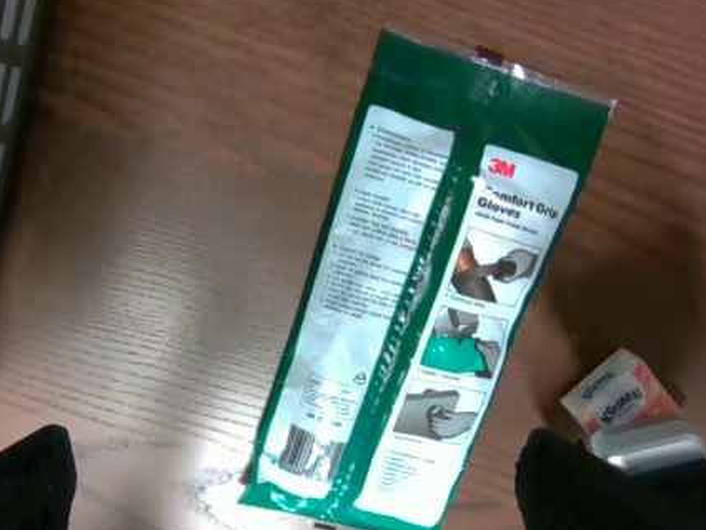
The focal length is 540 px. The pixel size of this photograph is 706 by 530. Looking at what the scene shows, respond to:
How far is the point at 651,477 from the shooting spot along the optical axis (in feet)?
0.807

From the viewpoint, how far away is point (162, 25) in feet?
0.921

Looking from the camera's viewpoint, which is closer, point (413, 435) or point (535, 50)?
point (535, 50)

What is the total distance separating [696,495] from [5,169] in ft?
1.186

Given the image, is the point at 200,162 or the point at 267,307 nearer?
the point at 200,162

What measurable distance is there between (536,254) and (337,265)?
0.390ft

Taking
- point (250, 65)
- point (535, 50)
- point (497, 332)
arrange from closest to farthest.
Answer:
point (250, 65), point (535, 50), point (497, 332)

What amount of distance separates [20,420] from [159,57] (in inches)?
9.45

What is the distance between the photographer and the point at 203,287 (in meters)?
0.319

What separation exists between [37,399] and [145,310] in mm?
92

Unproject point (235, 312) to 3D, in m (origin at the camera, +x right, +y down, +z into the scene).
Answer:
(-0.072, 0.029, 0.325)

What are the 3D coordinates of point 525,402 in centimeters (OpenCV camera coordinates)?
(11.2, 9.0, 37.0)

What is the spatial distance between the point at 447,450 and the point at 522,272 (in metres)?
0.123

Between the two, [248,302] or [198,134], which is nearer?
[198,134]

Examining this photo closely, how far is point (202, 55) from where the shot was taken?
0.288m

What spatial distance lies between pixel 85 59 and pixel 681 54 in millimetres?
335

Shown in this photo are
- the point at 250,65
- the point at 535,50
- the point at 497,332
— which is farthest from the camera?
the point at 497,332

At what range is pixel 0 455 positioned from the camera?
73 mm

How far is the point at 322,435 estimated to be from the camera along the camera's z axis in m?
0.337

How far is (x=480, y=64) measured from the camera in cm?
31.1

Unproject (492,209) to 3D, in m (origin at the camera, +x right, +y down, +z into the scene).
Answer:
(0.079, -0.032, 0.322)

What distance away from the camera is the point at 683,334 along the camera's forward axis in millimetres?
375

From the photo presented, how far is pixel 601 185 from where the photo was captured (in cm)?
34.1
